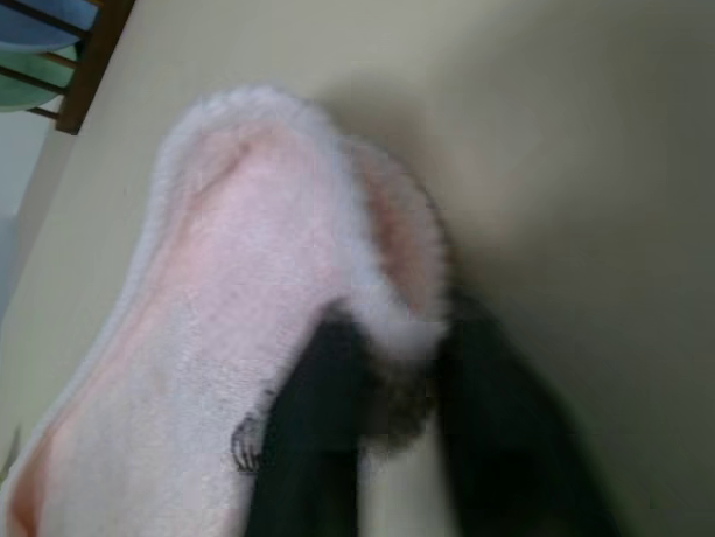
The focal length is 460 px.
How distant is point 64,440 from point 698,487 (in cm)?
24.4

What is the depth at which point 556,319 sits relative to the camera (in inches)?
3.11

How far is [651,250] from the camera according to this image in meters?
0.071

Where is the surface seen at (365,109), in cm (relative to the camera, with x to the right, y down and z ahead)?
(0.2, -4.0, 11.4)

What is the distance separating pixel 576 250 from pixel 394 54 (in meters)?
0.066

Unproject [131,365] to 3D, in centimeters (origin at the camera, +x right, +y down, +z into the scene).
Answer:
(-8.8, 3.8, 17.7)

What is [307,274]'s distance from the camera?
0.105 m

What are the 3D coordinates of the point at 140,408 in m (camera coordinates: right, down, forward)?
(-0.079, 0.051, 0.164)

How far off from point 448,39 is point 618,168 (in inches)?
1.95

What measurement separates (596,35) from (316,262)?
0.225ft

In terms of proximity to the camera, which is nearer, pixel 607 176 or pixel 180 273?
pixel 607 176

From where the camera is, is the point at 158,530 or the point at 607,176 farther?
the point at 158,530

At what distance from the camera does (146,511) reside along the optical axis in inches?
6.01

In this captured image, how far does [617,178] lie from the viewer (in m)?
0.075

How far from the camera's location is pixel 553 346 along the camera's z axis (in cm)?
7.9

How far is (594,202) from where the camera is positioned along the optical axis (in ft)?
0.255

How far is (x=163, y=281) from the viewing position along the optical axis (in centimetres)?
16.0

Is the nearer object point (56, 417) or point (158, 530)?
point (158, 530)

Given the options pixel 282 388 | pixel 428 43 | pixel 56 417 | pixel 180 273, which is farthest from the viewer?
pixel 56 417

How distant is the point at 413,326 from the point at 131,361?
0.477 ft

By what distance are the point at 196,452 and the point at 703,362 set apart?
124 millimetres

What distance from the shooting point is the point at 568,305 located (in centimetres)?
7.8

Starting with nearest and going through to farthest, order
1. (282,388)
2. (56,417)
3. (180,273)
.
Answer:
(282,388), (180,273), (56,417)
